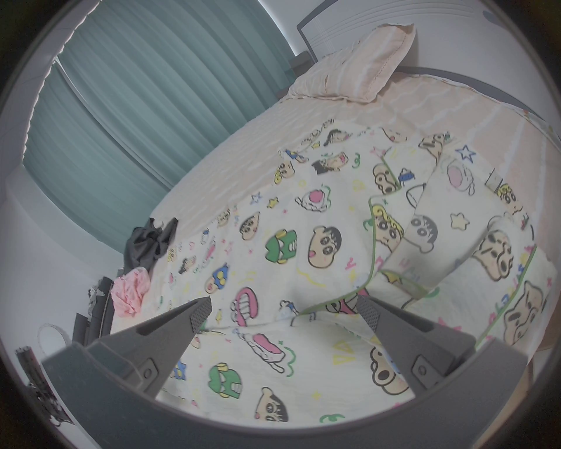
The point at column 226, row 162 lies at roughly 22.6 in from the camera.
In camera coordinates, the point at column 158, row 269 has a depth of 15.4 in.
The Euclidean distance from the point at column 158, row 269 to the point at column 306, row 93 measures 36.0 in.
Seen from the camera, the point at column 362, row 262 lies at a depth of 5.0 in.
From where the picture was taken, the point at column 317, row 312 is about 4.7 in away.
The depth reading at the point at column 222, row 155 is 27.9 in.
